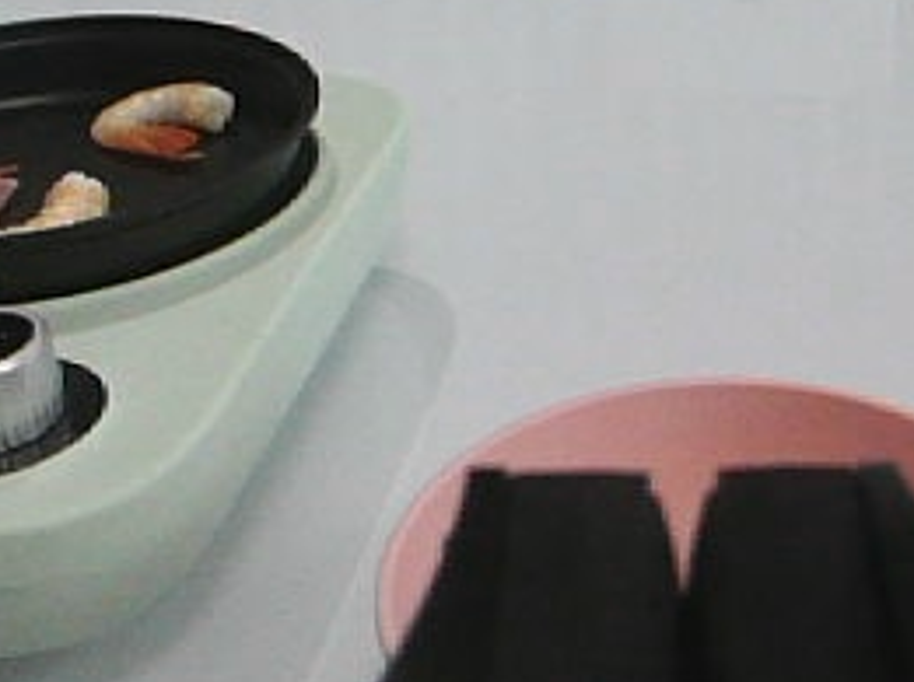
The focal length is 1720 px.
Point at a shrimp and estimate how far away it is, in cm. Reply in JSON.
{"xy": [159, 120], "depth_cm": 54.9}
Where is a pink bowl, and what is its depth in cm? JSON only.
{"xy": [674, 431], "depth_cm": 38.8}
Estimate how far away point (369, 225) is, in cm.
51.2
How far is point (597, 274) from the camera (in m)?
0.58
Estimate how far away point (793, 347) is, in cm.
53.3
